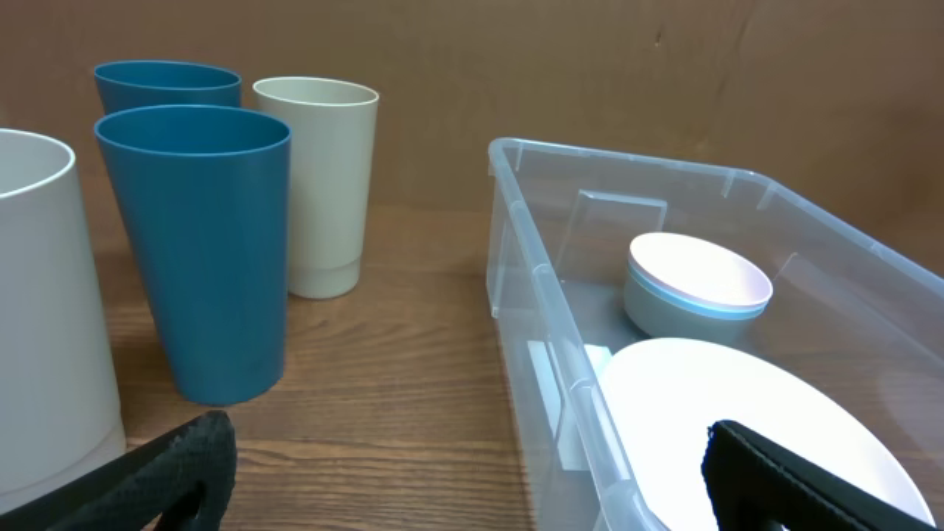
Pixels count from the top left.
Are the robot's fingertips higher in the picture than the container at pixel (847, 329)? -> no
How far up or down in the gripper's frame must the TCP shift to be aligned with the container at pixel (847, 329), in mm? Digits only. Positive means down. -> 127
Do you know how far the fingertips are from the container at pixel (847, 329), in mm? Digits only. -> 384
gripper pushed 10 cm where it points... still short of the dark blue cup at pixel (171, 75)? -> yes
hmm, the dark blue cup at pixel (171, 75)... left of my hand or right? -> left
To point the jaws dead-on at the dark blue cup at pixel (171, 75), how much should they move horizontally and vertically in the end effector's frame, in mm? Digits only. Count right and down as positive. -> -229, -44
